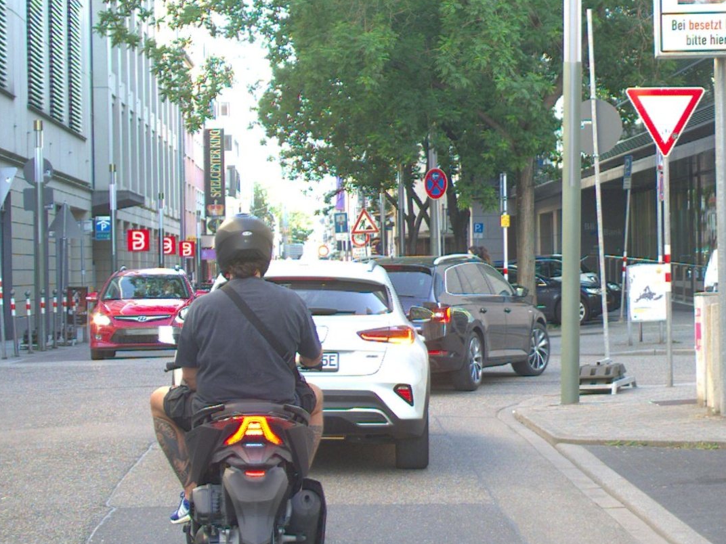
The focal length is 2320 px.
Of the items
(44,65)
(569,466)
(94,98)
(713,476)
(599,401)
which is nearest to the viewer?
(713,476)

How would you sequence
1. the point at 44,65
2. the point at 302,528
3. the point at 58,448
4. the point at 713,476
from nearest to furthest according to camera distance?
the point at 302,528 < the point at 713,476 < the point at 58,448 < the point at 44,65

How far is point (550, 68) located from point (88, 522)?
98.7 ft

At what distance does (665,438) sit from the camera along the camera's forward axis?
1810cm

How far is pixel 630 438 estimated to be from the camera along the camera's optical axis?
18218 millimetres

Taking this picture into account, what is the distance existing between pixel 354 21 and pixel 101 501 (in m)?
24.2

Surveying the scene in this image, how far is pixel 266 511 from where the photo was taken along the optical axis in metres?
9.65

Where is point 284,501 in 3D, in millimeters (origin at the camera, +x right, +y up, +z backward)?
(-328, -947, -9641)

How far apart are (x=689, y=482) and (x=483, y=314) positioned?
9.76 meters

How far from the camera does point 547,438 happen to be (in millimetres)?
19714

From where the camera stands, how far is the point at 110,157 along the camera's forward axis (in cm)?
7303

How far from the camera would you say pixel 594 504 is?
1435 centimetres

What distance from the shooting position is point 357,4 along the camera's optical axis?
40.7 meters

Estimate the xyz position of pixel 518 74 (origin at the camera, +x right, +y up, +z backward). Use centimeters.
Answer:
(251, 317, -3745)

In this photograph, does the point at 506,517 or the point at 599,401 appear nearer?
the point at 506,517

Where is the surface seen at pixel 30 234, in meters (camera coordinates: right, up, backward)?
(-7.78, 0.87, -54.47)

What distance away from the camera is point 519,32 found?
37416 millimetres

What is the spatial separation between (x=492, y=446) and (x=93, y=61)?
5209 cm

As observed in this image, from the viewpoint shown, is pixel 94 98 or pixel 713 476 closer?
pixel 713 476

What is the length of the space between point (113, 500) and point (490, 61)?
77.3 ft

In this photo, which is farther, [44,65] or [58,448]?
[44,65]

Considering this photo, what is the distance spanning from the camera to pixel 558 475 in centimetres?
1621

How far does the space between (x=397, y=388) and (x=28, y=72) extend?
131 feet
